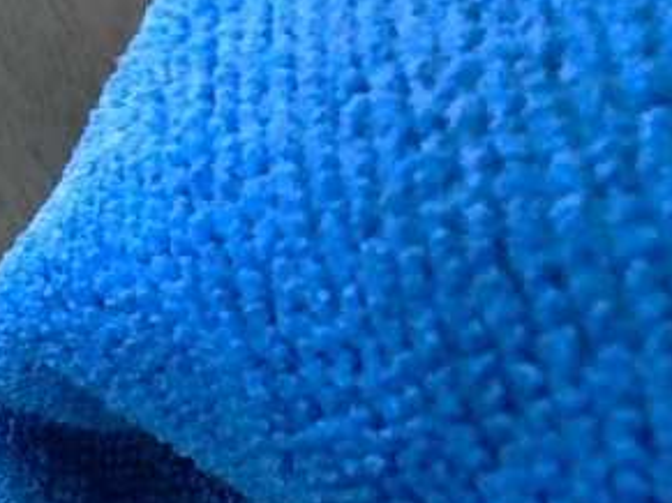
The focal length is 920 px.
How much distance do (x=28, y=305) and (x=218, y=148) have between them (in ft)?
0.063

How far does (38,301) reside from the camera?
0.068 meters

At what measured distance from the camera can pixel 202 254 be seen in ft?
0.202

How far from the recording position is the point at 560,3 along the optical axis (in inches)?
2.28

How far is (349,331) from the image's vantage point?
5.8 centimetres

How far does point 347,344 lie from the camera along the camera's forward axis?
5.8 centimetres

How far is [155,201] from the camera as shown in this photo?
6.4 centimetres

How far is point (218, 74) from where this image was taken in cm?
6.5

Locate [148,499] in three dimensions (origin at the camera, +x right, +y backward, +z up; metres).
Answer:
(-0.018, -0.088, -0.023)

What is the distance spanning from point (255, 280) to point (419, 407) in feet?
0.043

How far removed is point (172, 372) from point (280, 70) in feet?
0.071

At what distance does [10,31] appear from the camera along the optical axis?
0.292 m

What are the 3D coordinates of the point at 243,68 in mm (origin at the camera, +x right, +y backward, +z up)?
(-6, -64, 13)

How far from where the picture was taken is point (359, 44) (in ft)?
0.200

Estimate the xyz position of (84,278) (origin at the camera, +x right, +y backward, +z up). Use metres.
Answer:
(-0.018, -0.065, -0.002)

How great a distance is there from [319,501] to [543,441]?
16 millimetres
